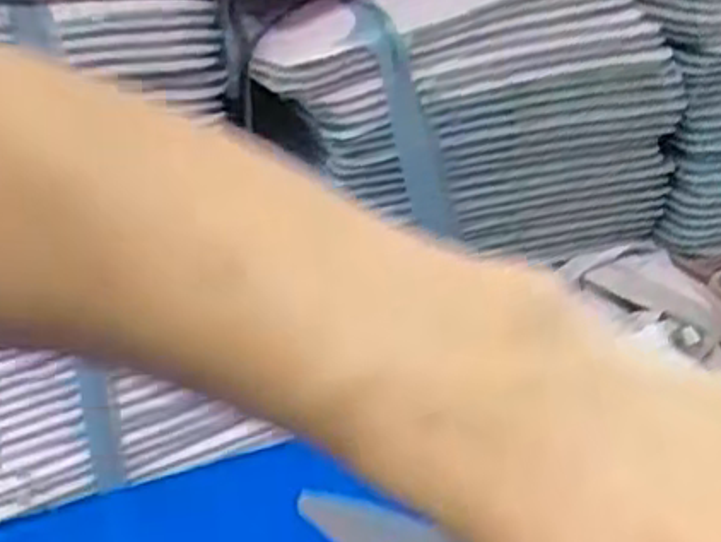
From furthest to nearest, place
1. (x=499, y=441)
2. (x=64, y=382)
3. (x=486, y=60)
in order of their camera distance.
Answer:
(x=486, y=60) → (x=64, y=382) → (x=499, y=441)

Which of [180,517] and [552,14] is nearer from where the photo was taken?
[180,517]

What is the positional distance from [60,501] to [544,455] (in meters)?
0.595

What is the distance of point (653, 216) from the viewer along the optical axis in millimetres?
886

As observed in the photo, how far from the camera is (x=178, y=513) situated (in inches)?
28.62

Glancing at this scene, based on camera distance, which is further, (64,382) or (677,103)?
(677,103)

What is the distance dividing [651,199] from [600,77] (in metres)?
0.119

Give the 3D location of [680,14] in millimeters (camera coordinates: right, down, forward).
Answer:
(263, -210, 855)

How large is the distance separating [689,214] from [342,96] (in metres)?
0.353

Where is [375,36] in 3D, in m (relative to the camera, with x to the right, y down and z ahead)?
(0.010, -0.158, 0.714)

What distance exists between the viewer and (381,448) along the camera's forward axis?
210 mm

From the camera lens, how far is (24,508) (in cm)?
71.9

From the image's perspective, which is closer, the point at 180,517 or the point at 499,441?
the point at 499,441

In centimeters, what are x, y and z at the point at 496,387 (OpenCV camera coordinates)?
(2.7, 2.3, 20.6)

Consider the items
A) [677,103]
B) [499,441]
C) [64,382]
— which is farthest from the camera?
[677,103]

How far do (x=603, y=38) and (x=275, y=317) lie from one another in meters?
0.664

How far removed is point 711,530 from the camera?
7.22 inches

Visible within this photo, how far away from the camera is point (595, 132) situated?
0.834 metres

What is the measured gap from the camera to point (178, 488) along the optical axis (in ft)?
2.446

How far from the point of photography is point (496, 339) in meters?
0.211

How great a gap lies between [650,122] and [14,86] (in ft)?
2.187

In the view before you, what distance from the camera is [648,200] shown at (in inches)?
34.60
